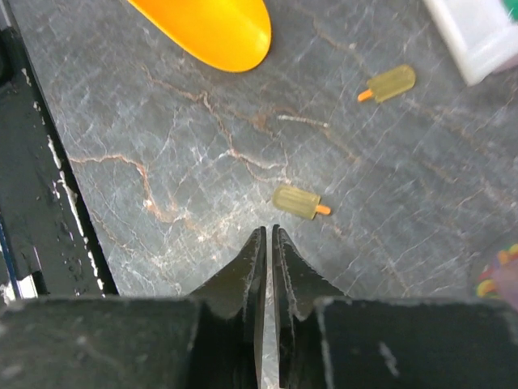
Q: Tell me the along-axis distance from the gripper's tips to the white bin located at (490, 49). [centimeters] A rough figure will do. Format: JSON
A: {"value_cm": 8}
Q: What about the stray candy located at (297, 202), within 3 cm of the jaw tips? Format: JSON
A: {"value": false}
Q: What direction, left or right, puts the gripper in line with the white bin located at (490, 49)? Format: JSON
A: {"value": "right"}
